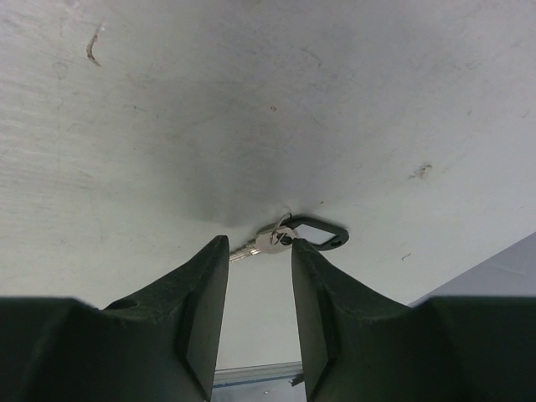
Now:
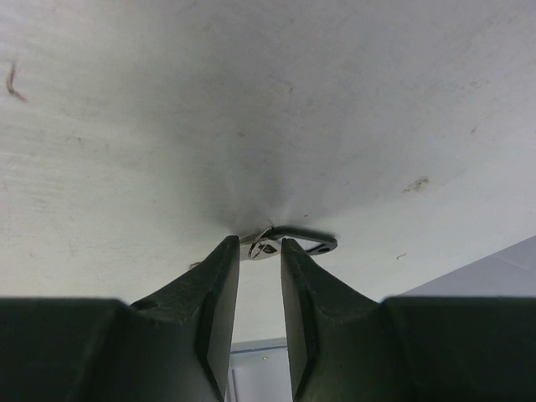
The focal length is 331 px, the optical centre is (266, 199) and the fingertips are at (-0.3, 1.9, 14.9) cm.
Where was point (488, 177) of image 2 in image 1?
[484, 164]
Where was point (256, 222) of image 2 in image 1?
[277, 209]
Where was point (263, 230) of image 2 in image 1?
[281, 218]
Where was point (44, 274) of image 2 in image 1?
[70, 266]
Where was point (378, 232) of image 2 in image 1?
[386, 225]
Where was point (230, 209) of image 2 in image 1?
[256, 192]
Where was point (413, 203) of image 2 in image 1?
[418, 192]
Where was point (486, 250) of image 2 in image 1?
[487, 252]
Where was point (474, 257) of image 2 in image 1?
[476, 260]
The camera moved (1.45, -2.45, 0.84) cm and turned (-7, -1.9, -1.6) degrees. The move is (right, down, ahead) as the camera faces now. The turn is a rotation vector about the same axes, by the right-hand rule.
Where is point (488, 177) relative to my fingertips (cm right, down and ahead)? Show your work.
Same point in image 1: (484, 164)
Lens distortion: small
With the camera's turn undone = (484, 164) rotated by (7, 1.9, 1.6) degrees = (506, 128)
Disparity in y = 128 - 177 = -49 px
Pixels from centre = 128 - 199 = -71 px
Depth = (focal length * move down - pixels from centre * move ahead) / disparity = (331 * (-2.45) - (-71) * 0.84) / (-49) = (-810.95 - (-59.64)) / (-49) = -751.31 / (-49) = 15.3 cm
Right of the camera ≈ 10.4 cm
Down from the camera ≈ -1.1 cm
Offset = (right, down, depth) - fingertips = (10.4, -1.1, 15.3) - (-0.3, 1.9, 14.9) = (10.7, -3.0, 0.4) cm
If I closed now, would that point be between the fingertips? no
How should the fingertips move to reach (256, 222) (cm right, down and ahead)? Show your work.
Same point in image 1: (277, 209)
Lens distortion: small
With the camera's turn undone = (277, 209) rotated by (7, 1.9, 1.6) degrees = (288, 169)
Disparity in y = 169 - 222 = -53 px
Pixels from centre = 169 - 199 = -30 px
Depth = (focal length * move down - pixels from centre * move ahead) / disparity = (331 * (-2.45) - (-30) * 0.84) / (-53) = (-810.95 - (-25.2)) / (-53) = -785.75 / (-53) = 14.8 cm
Right of the camera = (x - centre x) * depth / focal length = (256 - 266) * 14.8 / 331 = -0.4 cm
Down from the camera = (y - centre y) * depth / focal length = (222 - 199) * 14.8 / 331 = 1.0 cm
Offset = (right, down, depth) - fingertips = (-0.4, 1.0, 14.8) - (-0.3, 1.9, 14.9) = (-0.1, -0.9, -0.1) cm
If I closed now, would that point be between the fingertips? maybe
